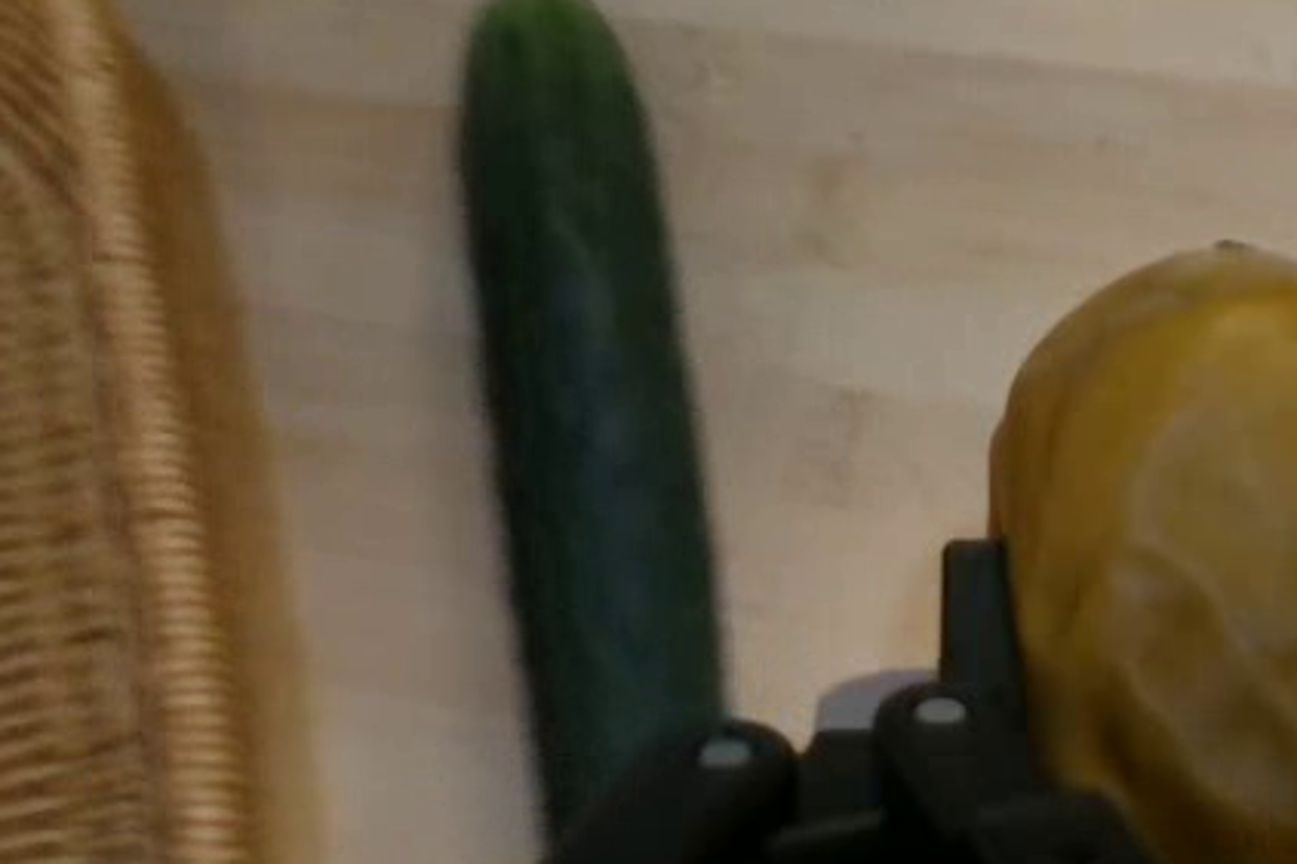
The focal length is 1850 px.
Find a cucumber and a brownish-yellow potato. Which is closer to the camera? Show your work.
Cucumber: pixel (610, 551), depth ≈ 32.4 cm
Brownish-yellow potato: pixel (1237, 484), depth ≈ 15.2 cm
Depths: 15.2 < 32.4
Answer: brownish-yellow potato
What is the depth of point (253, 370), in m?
0.38
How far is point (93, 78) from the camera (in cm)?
31.2
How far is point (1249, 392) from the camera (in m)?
0.16
